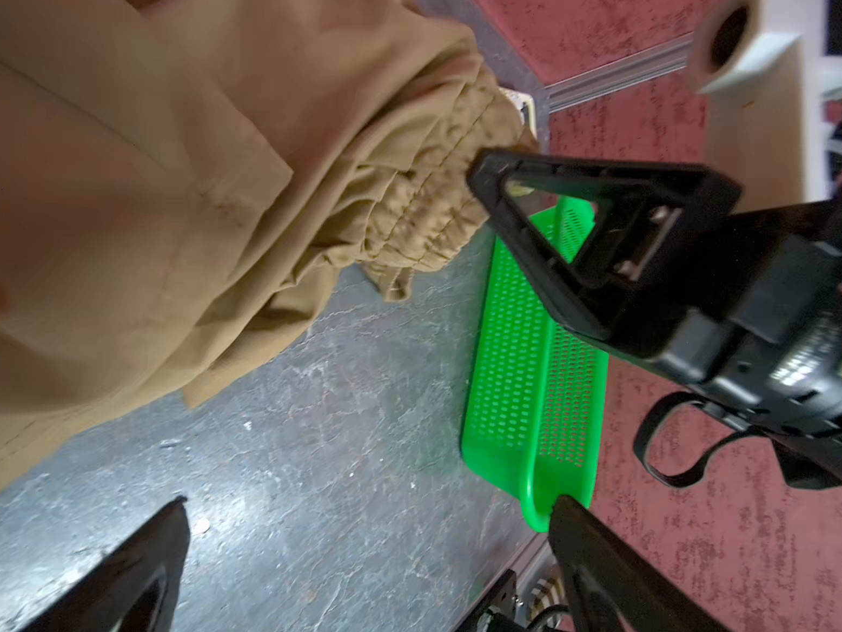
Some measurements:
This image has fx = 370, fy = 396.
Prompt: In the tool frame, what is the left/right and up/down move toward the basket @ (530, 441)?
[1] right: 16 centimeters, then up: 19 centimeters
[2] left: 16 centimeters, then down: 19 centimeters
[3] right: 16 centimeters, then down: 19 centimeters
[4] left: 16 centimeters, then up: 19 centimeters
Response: 3

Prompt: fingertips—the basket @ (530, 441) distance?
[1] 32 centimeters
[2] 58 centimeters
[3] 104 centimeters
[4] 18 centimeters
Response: 1

